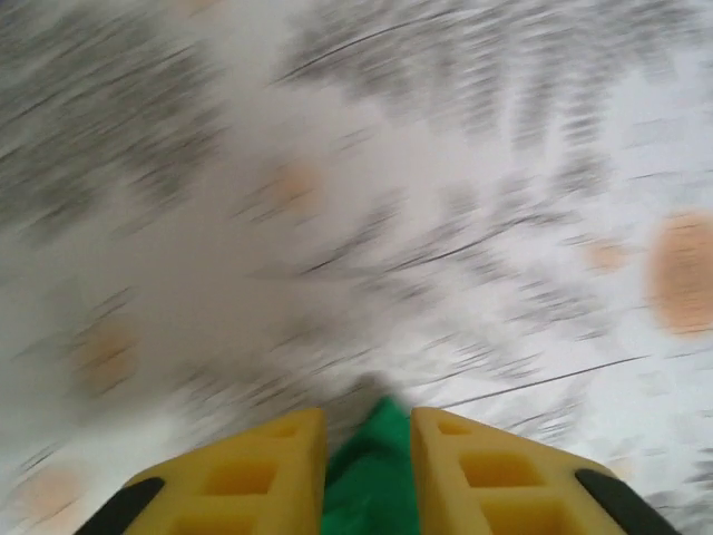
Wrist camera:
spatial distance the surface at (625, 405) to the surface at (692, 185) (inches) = 3.4
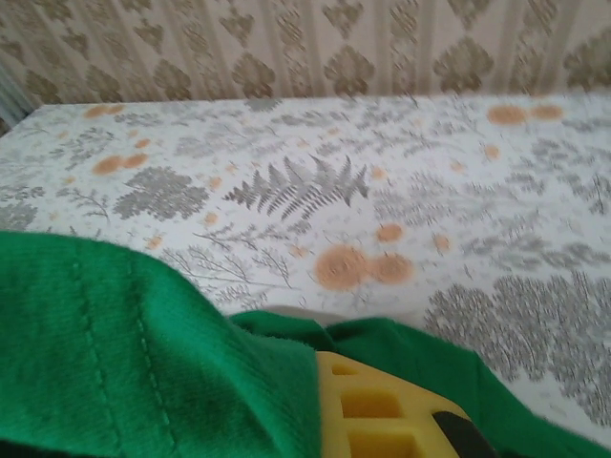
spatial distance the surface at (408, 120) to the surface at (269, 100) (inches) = 8.0
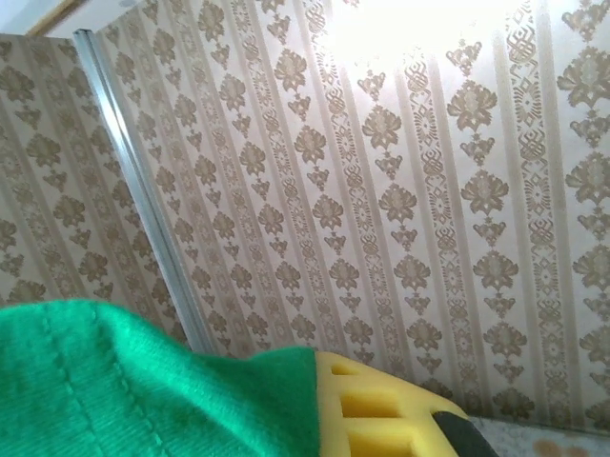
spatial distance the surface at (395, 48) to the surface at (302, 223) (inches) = 14.3
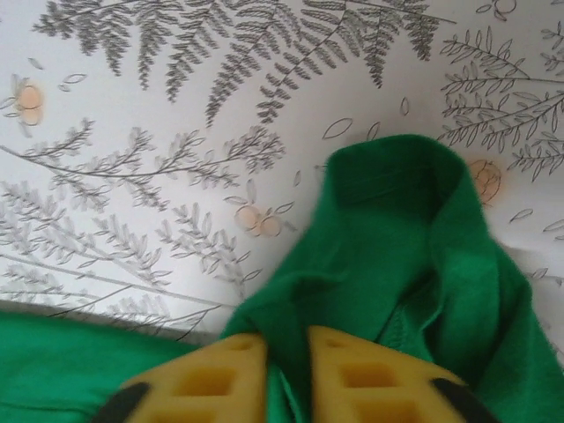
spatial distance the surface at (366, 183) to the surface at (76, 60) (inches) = 5.0
